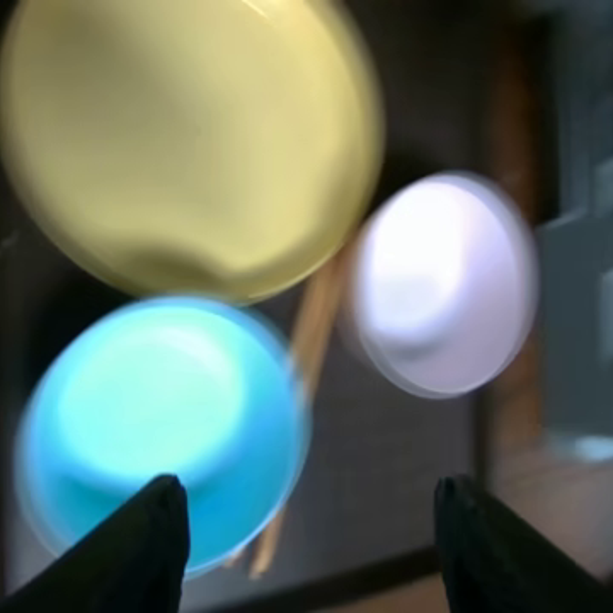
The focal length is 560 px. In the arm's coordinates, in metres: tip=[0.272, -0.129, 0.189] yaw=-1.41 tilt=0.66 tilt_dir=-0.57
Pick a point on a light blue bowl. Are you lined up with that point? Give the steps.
Light blue bowl: at (169, 397)
Spot straight below the gripper: (119, 381)
Error right in the image ≈ 0.025 m
Error up in the image ≈ -0.009 m
Image right, in the arm's axes = (cos(yaw), sin(yaw)) = (cos(-1.41), sin(-1.41)) = (0.160, -0.987)
Image up, in the arm's axes = (-sin(yaw), cos(yaw)) = (0.987, 0.160)
Move = error right · image right + error up · image up = 0.025 · (0.160, -0.987) + (-0.009) · (0.987, 0.160) = (-0.005, -0.026) m
New position = tip + move = (0.272, -0.129) + (-0.005, -0.026) = (0.267, -0.155) m
Distance to move = √((-0.005)² + (-0.026)²) = 0.026 m
Lined up (within 0.02 m)? 0.026 ≥ 0.02, so no
